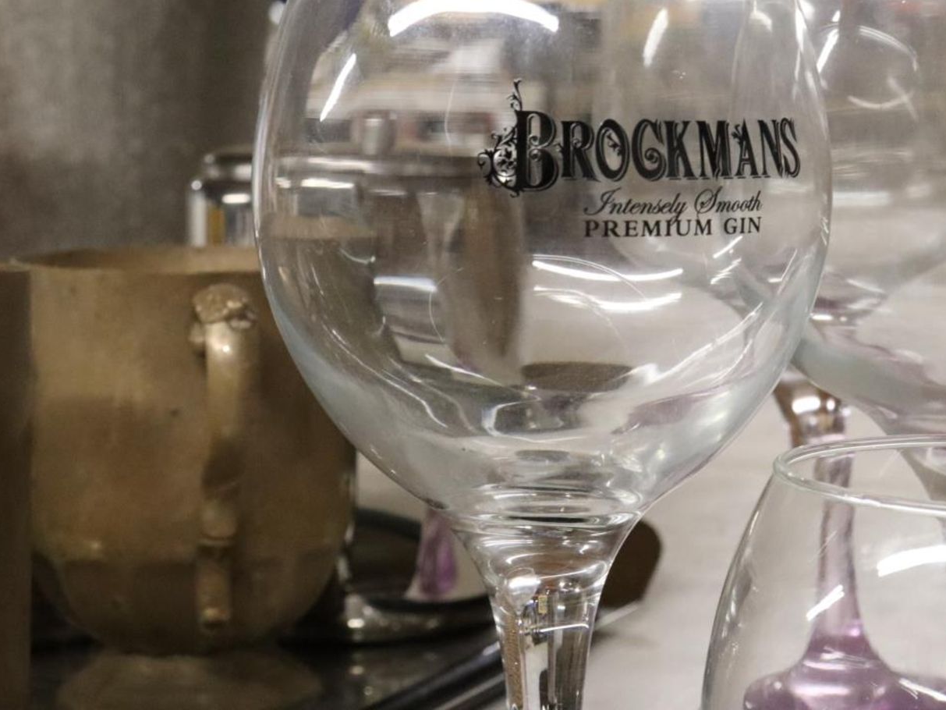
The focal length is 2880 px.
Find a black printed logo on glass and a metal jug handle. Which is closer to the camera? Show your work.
Black printed logo on glass: at (634, 149), depth ≈ 53.0 cm
Metal jug handle: at (224, 436), depth ≈ 68.8 cm
Comparison: 53.0 < 68.8
Answer: black printed logo on glass
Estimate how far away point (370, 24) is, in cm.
53.4
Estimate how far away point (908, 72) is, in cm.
60.3
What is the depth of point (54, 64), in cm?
95.9
